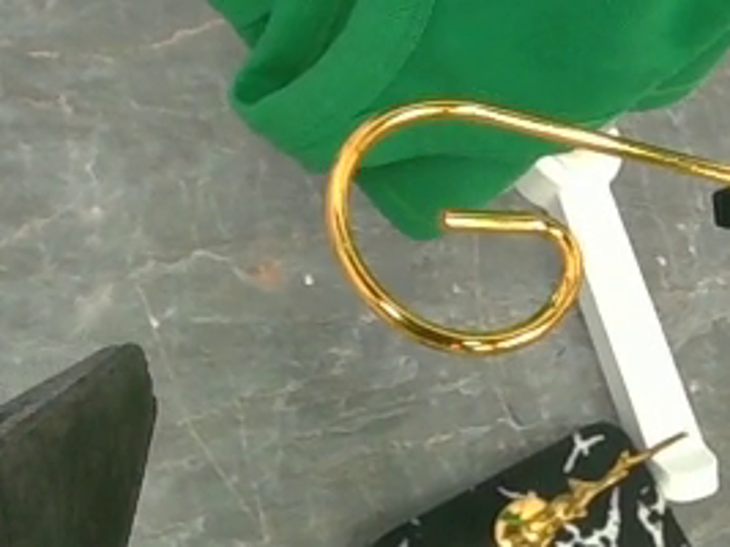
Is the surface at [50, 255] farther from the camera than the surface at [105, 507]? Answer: Yes.
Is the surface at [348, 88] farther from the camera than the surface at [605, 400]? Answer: No.
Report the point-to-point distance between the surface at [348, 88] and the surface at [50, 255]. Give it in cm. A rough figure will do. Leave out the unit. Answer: 19
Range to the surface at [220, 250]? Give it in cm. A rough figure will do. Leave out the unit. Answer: 50
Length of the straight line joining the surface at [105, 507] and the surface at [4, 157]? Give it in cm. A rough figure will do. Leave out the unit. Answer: 40
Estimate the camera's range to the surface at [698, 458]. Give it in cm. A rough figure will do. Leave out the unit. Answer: 49
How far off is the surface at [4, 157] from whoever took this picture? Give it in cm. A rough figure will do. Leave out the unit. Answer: 50
